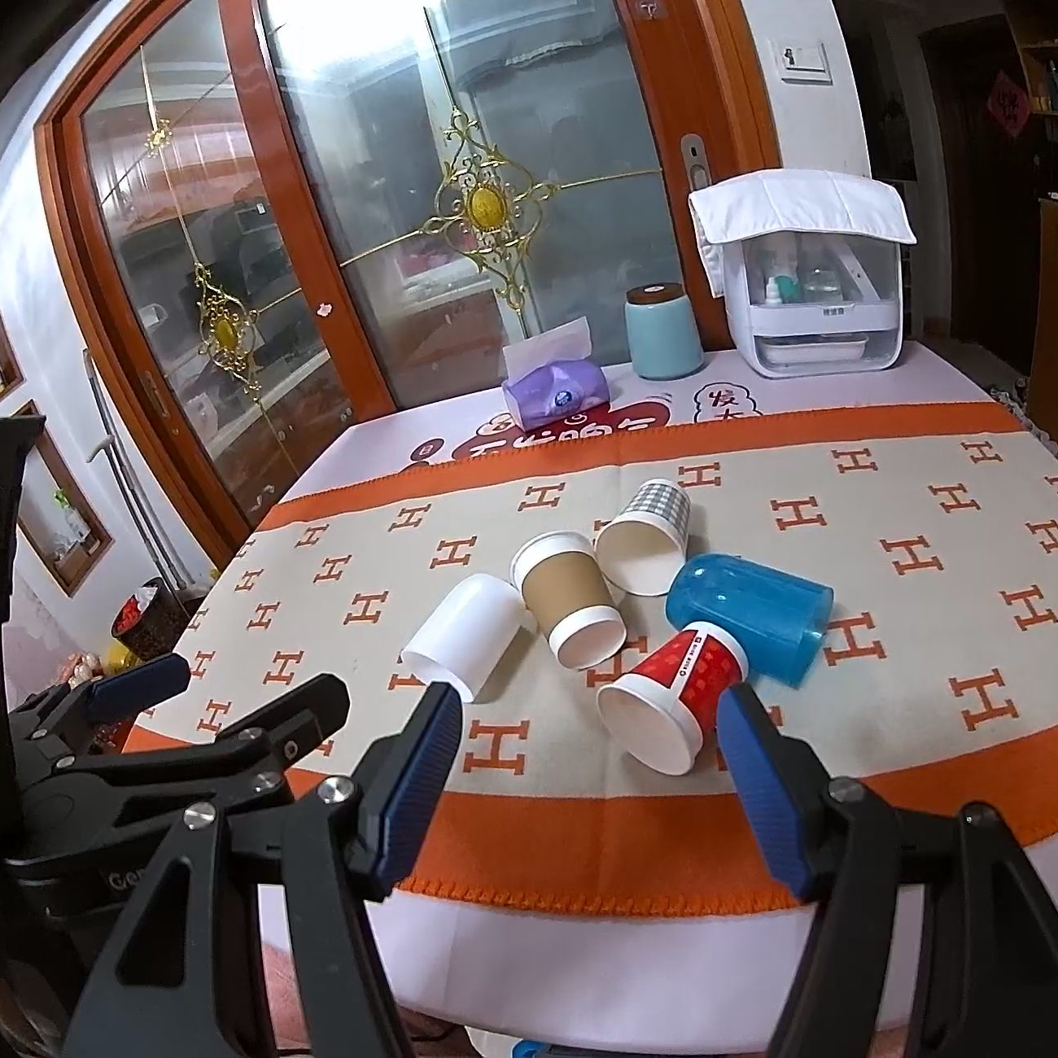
From the camera's view, can you rule out the white cup located at (x=465, y=627) being to the left of the red paper cup located at (x=674, y=691)?
Answer: no
A robot computes the horizontal offset from the brown paper cup located at (x=566, y=598) to the blue plastic cup located at (x=750, y=614) in image pixels, with x increasing rightward. Is that offset negative or positive?
Answer: positive
If I want a cropped picture showing the brown paper cup located at (x=566, y=598) without the blue plastic cup located at (x=750, y=614), should I cut from the left or right side?
Answer: right
Rotate this picture by 180°. Which side is the red paper cup located at (x=674, y=691) on relative to the white cup located at (x=465, y=627), left or right?
Answer: left
